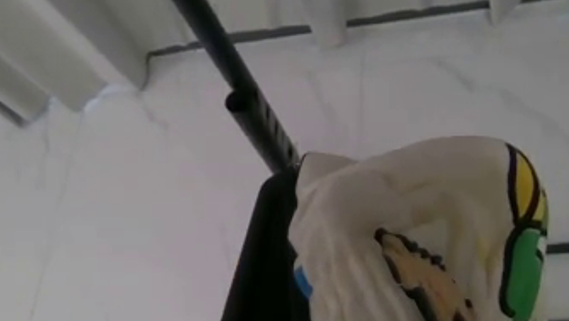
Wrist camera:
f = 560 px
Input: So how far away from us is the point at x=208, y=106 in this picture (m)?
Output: 1.44m
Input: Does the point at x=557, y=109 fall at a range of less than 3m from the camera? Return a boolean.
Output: true
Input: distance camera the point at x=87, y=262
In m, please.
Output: 1.33m
